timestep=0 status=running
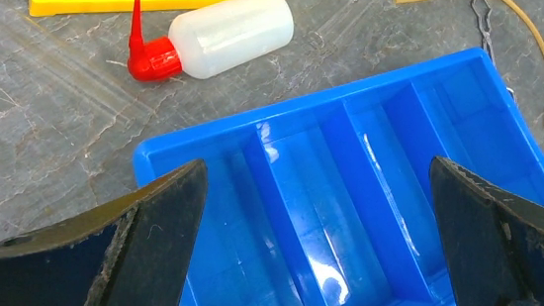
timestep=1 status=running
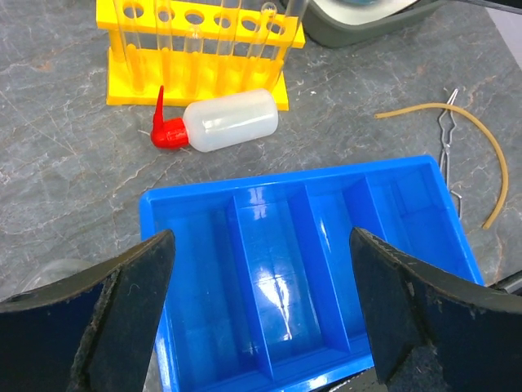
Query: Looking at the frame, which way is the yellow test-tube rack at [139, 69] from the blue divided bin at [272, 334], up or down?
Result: up
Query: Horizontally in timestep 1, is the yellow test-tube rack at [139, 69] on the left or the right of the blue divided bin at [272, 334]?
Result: left
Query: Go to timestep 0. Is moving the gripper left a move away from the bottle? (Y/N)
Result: N
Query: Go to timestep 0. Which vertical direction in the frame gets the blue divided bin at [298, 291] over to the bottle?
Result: up
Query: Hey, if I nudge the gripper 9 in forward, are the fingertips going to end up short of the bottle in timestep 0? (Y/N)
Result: N
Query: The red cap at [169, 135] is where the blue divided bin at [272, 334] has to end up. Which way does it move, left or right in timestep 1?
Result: left
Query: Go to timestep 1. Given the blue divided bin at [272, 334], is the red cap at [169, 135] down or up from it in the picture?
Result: up
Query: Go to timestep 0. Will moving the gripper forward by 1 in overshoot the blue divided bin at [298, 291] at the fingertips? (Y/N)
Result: Y
